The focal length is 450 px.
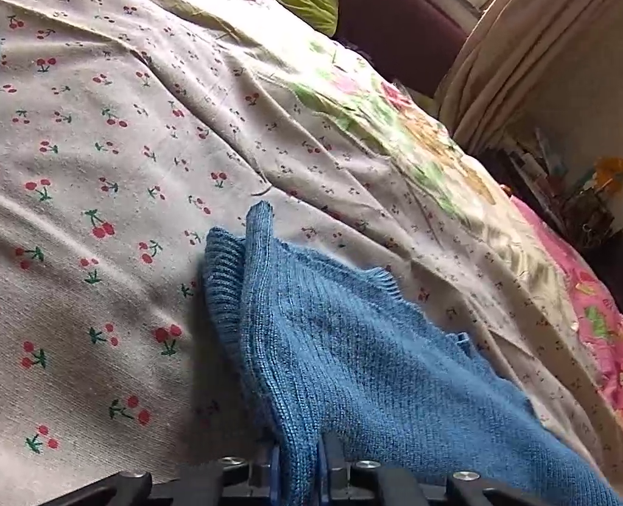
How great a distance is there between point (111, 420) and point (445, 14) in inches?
89.37

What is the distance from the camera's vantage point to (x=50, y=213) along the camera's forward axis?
7.42 inches

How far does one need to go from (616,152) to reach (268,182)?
1985 mm

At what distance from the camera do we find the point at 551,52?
1.737 m

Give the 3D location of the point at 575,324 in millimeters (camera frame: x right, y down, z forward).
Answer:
(499, 114, 744)

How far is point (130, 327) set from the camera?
188mm

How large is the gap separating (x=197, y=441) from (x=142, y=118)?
0.690ft

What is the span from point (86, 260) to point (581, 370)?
2.012 feet

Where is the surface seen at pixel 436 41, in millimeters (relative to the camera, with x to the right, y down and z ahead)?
(575, -1006, 1902)

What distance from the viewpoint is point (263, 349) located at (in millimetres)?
178

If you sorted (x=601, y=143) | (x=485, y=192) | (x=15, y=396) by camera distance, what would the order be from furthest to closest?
(x=601, y=143) → (x=485, y=192) → (x=15, y=396)

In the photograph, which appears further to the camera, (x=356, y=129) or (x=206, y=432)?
(x=356, y=129)

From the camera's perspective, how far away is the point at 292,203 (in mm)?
368

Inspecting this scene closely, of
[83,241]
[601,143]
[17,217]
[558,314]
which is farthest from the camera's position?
[601,143]

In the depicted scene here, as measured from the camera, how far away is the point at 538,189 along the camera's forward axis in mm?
1660

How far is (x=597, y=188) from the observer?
1.688 meters

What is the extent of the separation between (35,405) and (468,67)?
6.918 feet

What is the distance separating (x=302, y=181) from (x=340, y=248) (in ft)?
0.239

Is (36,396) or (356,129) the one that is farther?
(356,129)

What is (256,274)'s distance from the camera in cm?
21.4

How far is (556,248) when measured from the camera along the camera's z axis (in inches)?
42.12

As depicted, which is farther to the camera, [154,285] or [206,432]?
[154,285]

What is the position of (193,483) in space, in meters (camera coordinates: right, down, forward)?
(-0.025, 0.049, 0.086)
